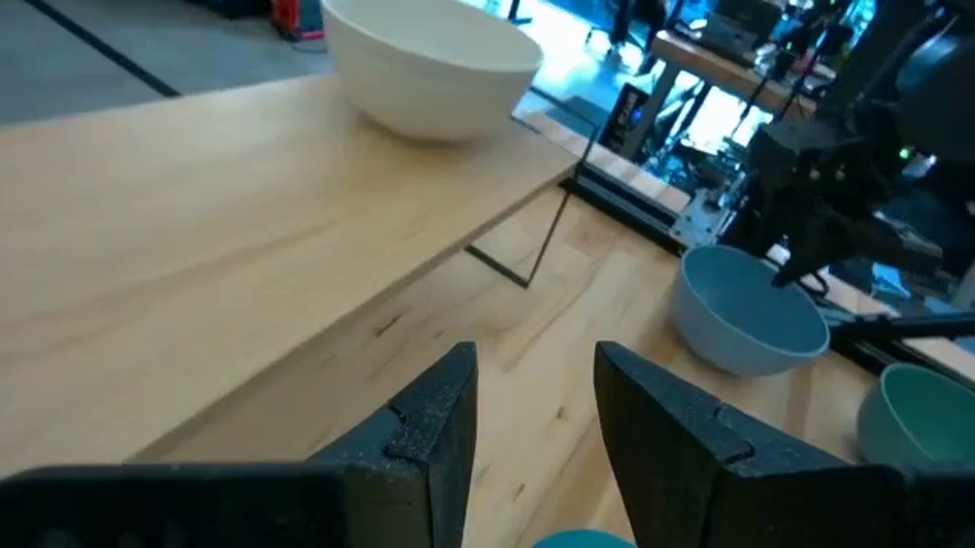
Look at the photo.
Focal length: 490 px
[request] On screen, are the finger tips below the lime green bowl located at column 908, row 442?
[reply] no
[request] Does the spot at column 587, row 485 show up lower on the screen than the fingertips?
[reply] yes
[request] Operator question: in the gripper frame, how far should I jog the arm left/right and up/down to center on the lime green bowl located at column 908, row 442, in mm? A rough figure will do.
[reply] right: 318 millimetres, down: 197 millimetres
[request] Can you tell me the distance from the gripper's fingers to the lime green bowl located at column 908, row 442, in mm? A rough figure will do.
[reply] 435 millimetres
